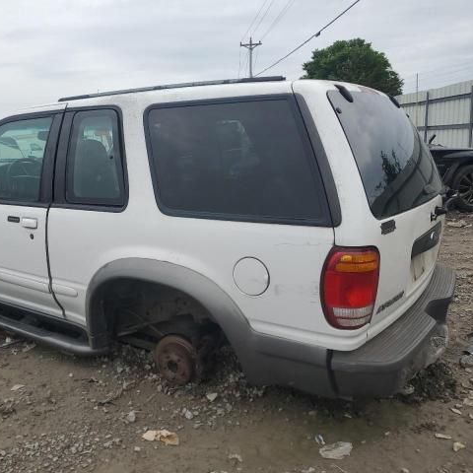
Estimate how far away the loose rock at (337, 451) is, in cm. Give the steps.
Endpoints: (319, 454), (352, 447)
Physical size ≈ 17.3 cm
Size in the image = √((352 - 319)² + (454 - 447)²) = 34 px
Focal length ≈ 510 px
Distance from the camera = focal length × physical size / size in the image = 510 × 17.3 / 34 = 259.5 cm
